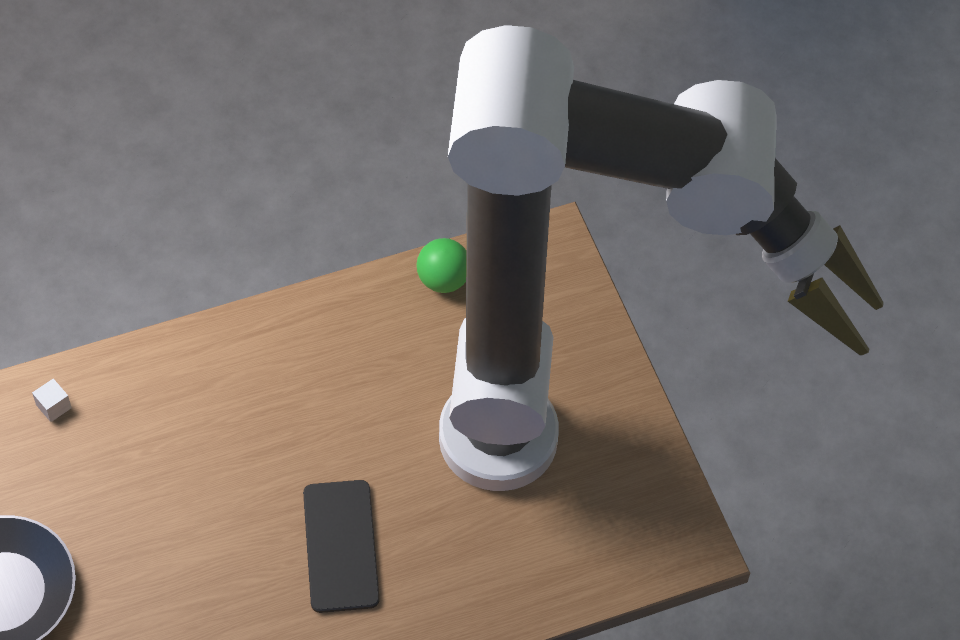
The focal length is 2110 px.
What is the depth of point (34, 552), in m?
2.389
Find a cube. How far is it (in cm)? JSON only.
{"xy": [51, 400], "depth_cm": 246.7}
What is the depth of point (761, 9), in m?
3.885
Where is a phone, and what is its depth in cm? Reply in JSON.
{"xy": [340, 546], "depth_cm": 240.1}
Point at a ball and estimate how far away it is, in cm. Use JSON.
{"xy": [442, 265], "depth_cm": 254.0}
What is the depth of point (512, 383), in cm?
229.5
